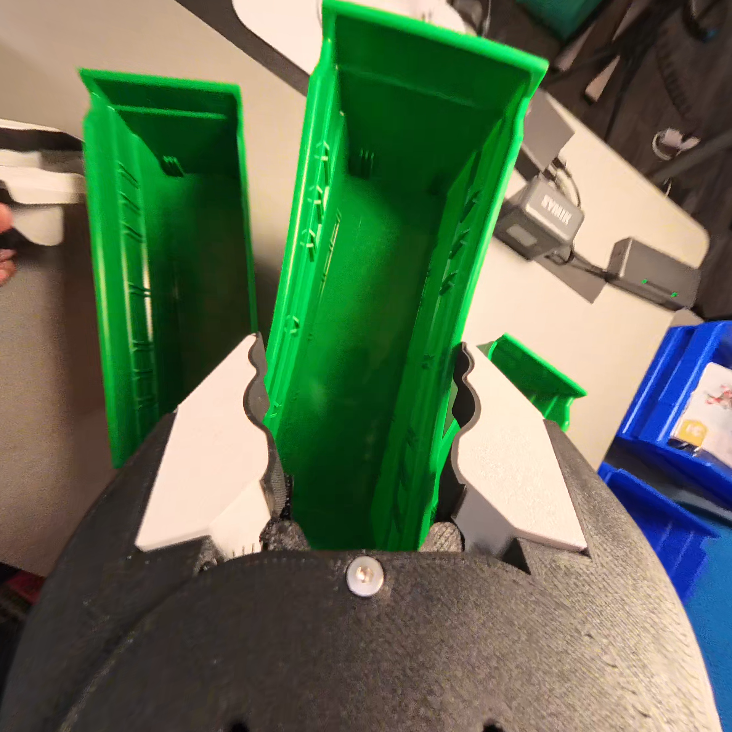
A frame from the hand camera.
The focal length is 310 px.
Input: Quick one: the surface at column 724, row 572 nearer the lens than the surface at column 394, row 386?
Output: no
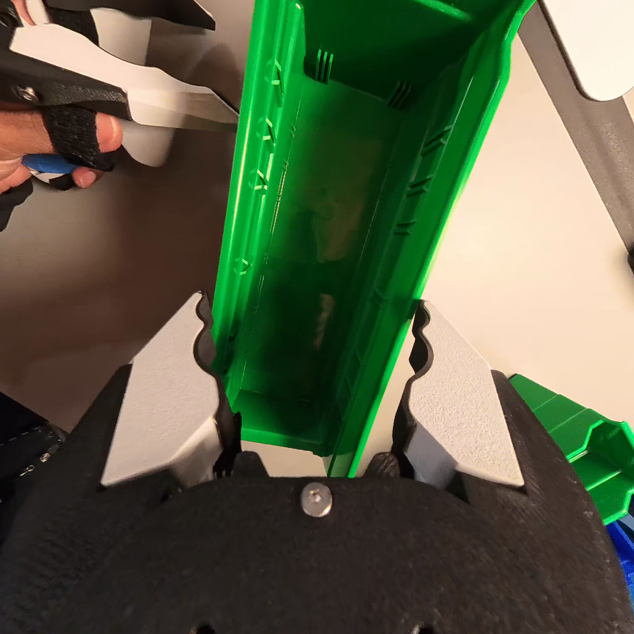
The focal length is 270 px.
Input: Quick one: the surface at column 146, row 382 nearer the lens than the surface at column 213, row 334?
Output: yes
